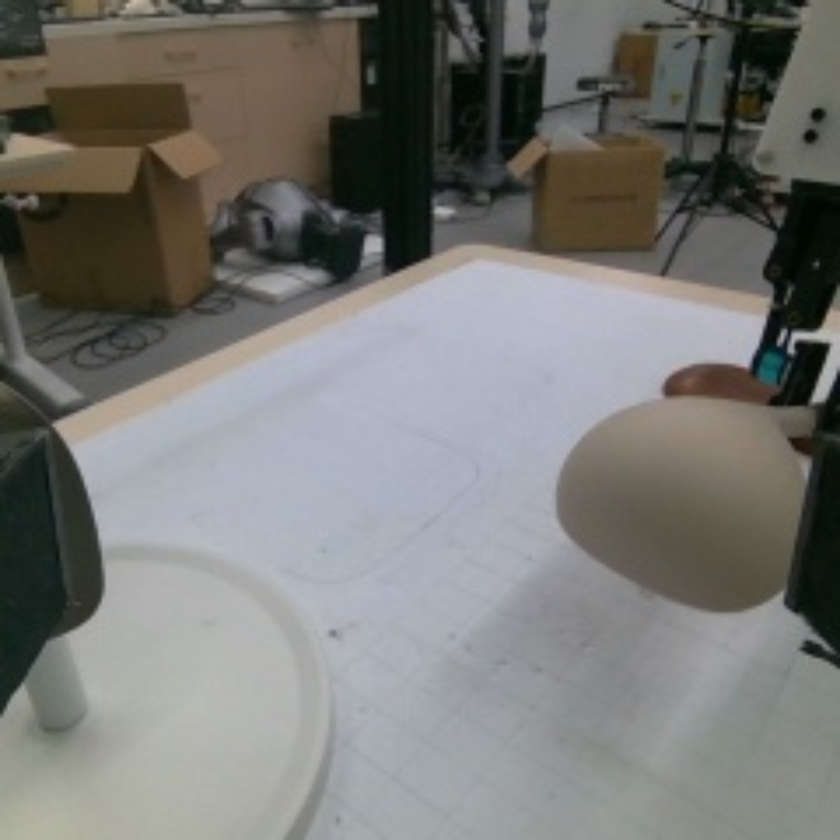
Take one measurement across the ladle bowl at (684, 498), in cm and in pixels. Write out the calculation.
Real span ≈ 6.9 cm
Opposite edges: (670, 596), (691, 398)
Apparent span = √((691 - 670)² + (596 - 398)²) = 199 px
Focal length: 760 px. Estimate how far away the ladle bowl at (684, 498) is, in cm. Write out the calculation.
Depth = focal length × real span / apparent span = 760 × 6.9 / 199 = 26.4 cm
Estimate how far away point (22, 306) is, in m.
2.60
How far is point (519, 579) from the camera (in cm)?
36.3
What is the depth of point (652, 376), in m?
0.54
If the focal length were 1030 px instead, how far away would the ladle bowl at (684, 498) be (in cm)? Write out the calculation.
Depth = focal length × real span / apparent span = 1030 × 6.9 / 199 = 35.7 cm
